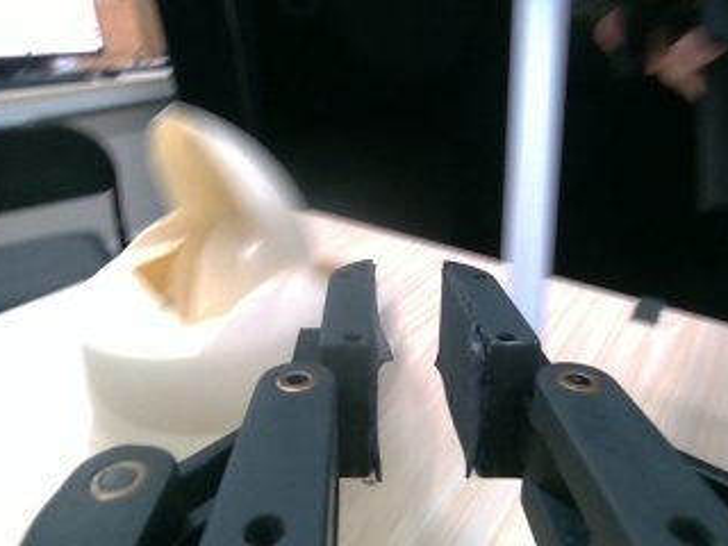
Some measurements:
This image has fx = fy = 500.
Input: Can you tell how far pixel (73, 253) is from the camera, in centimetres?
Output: In this image, the depth of pixel (73, 253) is roughly 115.6 centimetres.
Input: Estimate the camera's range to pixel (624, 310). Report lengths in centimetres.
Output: Pixel (624, 310) is at a depth of 47.5 centimetres.
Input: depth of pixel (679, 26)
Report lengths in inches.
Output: The distance from the camera to pixel (679, 26) is 8.3 inches.
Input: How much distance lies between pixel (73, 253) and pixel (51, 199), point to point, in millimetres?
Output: The real-world distance between pixel (73, 253) and pixel (51, 199) is approximately 262 millimetres.
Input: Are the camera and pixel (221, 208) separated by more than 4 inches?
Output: Yes.
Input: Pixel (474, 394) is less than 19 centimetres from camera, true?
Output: Yes.
